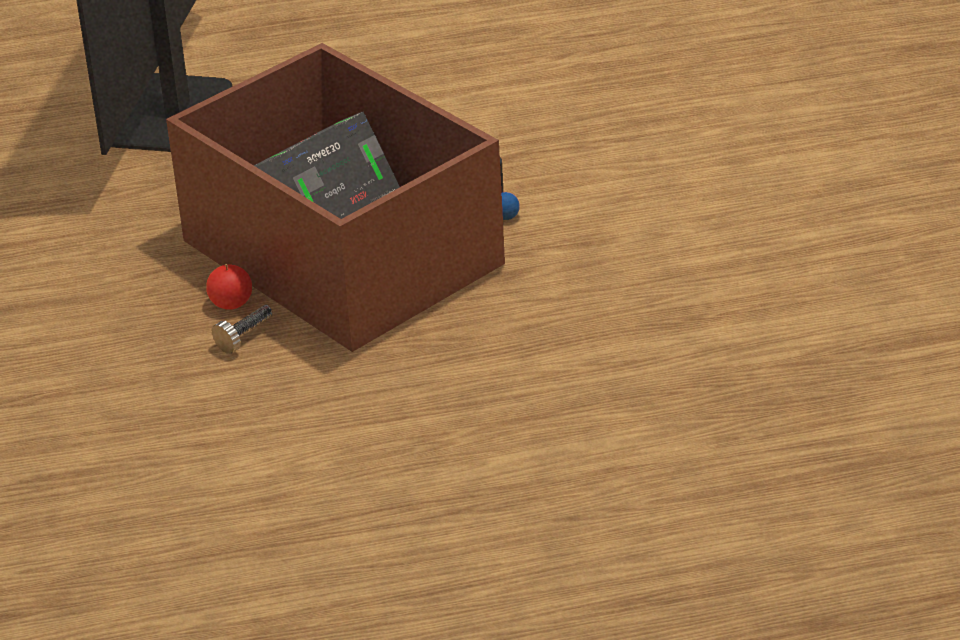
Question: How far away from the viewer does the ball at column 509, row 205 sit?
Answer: It's roughly 3.84 m from the lens.

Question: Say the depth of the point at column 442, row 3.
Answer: It's about 4.40 m away.

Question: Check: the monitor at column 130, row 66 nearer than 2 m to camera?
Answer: no

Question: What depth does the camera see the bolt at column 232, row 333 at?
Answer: About 3.60 m.

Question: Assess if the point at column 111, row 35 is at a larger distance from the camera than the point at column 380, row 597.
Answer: yes

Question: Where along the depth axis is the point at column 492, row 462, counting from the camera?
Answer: It's 3.41 m away.

